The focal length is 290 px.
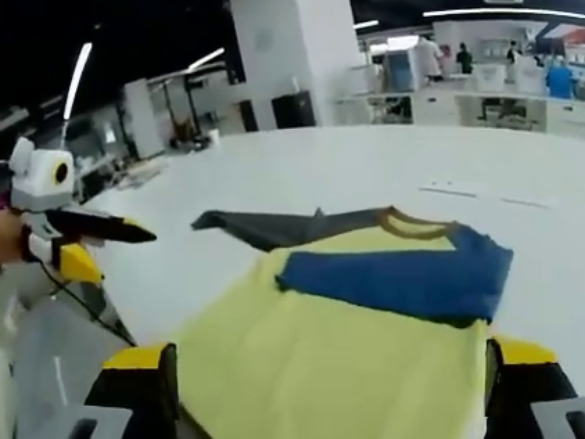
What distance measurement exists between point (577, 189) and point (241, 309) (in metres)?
0.695

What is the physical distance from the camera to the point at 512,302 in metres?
0.262

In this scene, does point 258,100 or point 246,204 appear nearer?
point 246,204

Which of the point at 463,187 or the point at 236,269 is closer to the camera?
the point at 236,269

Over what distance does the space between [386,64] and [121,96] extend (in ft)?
24.102

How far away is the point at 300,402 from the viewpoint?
0.243 m

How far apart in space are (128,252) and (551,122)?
8.539ft

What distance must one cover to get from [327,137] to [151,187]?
0.792 m

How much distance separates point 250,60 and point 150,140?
559.4 centimetres

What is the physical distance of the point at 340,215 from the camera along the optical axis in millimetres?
543

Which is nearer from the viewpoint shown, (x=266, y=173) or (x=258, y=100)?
(x=266, y=173)

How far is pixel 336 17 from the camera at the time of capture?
2.857m

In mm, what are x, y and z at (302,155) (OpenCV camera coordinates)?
(34, -222, 1007)

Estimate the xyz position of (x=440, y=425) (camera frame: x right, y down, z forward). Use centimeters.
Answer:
(11.7, 17.5, 17.7)

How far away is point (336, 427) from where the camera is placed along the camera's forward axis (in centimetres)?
21.0

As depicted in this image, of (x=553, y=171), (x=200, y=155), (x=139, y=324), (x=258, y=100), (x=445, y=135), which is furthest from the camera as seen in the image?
(x=258, y=100)

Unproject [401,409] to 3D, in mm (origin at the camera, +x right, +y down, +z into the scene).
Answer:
(90, 169, 206)

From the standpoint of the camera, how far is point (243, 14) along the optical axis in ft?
9.645

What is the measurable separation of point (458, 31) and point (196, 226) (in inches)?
357.10

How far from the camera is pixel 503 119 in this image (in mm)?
3630

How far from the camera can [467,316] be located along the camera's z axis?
26.2 cm

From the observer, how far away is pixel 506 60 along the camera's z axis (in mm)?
5557

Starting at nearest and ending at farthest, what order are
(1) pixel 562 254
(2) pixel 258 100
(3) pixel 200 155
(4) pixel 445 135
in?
(1) pixel 562 254, (4) pixel 445 135, (3) pixel 200 155, (2) pixel 258 100
